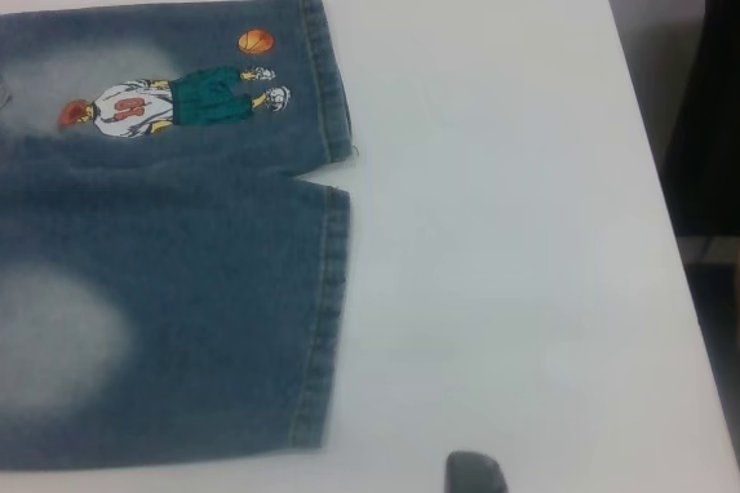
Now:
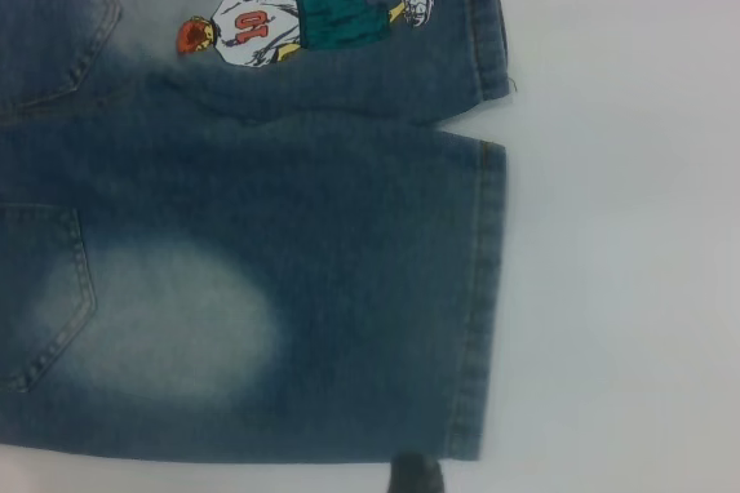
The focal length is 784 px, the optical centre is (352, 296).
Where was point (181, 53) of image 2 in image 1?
[62, 125]
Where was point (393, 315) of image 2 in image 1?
[244, 326]
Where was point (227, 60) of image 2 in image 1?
[104, 131]
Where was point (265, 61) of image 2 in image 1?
[139, 133]
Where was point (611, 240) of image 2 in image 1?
[440, 261]
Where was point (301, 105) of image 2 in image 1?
[169, 164]
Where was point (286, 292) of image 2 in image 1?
[141, 310]
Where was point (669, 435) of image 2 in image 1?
[498, 416]
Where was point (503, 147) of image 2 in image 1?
[347, 192]
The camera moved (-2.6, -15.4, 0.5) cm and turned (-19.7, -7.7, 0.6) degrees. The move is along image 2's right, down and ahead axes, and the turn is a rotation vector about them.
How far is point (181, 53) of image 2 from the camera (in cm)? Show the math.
Match in image 1: (62, 125)
Lens distortion: small
Corrected for the turn = (62, 125) rotated by (19.7, 7.7, -0.6) degrees = (141, -176)
Parallax in y = -176 − 53 = -229 px
Pixels from centre = -176 − 296 = -472 px
Depth = (focal length × move down − pixels from centre × move ahead) ÷ parallax = (784 × (-15.4) − (-472) × 0.5) ÷ (-229) = (-12073.6 − (-236)) ÷ (-229) = -11837.6 ÷ (-229) = 51.7 cm
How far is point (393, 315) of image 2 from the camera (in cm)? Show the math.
Match in image 1: (244, 326)
Lens distortion: small
Corrected for the turn = (244, 326) rotated by (19.7, 7.7, -0.6) degrees = (347, 50)
Parallax in y = 50 − 315 = -265 px
Pixels from centre = 50 − 296 = -246 px
Depth = (focal length × move down − pixels from centre × move ahead) ÷ parallax = (784 × (-15.4) − (-246) × 0.5) ÷ (-265) = (-12073.6 − (-123)) ÷ (-265) = -11950.6 ÷ (-265) = 45.1 cm
